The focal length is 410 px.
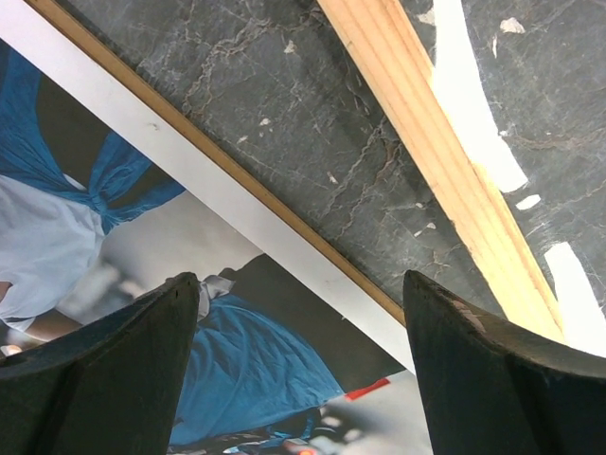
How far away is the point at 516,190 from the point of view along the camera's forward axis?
15.1 centimetres

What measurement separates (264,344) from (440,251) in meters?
0.09

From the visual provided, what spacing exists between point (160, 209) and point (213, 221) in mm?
22

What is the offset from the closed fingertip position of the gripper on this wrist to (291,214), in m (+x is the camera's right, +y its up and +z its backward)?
(-0.003, 0.024, -0.011)

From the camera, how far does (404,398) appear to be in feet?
0.66

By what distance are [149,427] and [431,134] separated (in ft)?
0.40

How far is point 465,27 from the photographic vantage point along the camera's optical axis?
128 mm

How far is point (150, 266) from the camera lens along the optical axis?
6.93 inches

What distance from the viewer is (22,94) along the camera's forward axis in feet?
0.48

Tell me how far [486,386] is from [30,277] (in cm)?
19.0

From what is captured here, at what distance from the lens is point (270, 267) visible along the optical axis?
0.563 feet

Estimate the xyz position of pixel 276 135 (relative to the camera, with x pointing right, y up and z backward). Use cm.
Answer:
(-1.0, 3.3, -14.8)

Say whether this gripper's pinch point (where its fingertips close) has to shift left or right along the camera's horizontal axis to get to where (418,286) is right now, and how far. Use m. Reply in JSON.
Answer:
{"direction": "right", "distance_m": 0.037}

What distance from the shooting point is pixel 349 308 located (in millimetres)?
178

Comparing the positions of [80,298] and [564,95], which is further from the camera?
[80,298]

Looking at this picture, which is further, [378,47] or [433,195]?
[433,195]

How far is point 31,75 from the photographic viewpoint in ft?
0.47

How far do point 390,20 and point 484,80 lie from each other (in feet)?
0.12

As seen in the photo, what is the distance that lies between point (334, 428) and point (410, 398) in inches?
1.78

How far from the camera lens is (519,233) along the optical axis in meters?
0.16

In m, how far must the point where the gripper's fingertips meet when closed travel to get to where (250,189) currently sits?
0.04

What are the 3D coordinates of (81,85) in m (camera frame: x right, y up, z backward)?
(-0.077, 0.049, -0.142)

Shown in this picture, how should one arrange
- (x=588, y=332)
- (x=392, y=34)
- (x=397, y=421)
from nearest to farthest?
(x=392, y=34)
(x=588, y=332)
(x=397, y=421)

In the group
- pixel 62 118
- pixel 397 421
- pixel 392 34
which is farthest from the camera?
pixel 397 421

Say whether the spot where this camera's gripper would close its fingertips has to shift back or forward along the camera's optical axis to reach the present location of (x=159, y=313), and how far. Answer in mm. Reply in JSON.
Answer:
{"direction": "back", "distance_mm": 42}

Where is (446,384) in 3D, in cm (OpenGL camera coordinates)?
(3.6, -3.9, -10.2)

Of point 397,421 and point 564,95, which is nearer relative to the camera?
point 564,95
